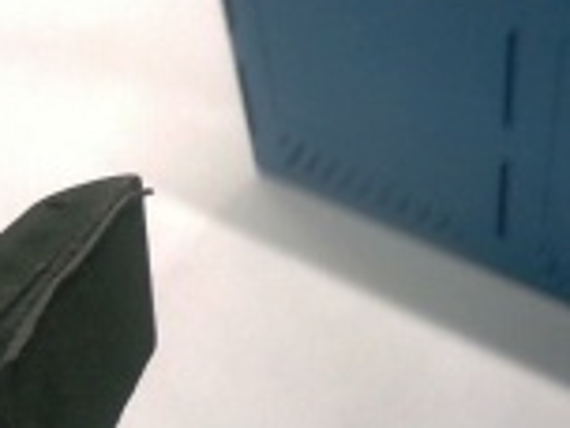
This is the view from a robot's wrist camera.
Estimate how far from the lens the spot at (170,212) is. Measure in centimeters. 24.9
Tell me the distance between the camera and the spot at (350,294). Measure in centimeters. 21.7
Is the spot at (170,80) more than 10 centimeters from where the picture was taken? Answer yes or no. yes
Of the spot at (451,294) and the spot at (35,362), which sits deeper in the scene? spot at (451,294)
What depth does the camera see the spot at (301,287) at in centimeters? 22.1
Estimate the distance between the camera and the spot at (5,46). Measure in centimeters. 32.7
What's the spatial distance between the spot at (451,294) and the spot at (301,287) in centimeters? 4.0
